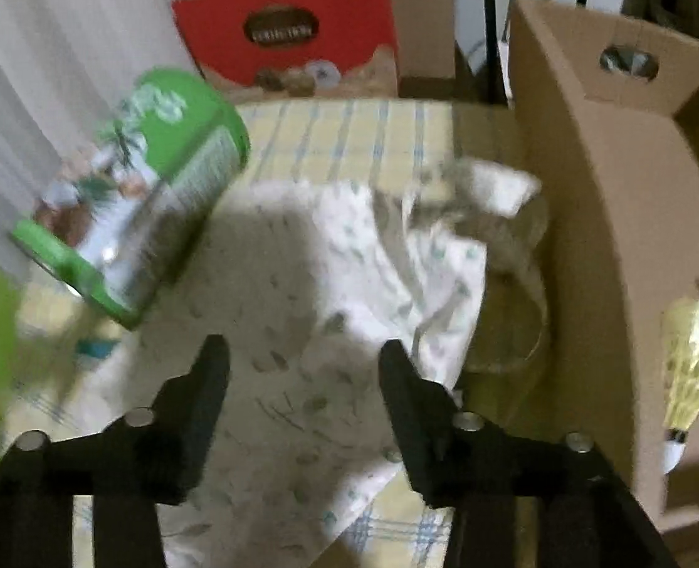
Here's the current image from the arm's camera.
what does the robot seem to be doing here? probably reaching for the cloth to pick it up or move it
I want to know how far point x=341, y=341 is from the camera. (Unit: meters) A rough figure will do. around 0.19 metres
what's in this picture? a black two-fingered gripper is over a white leaf-patterned cloth on a checked tablecloth, with a green and white can on the left, a red box at the back and an open cardboard box holding a shuttlecock on the right.
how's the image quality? a bit blurry and grainy, with dim, uneven light
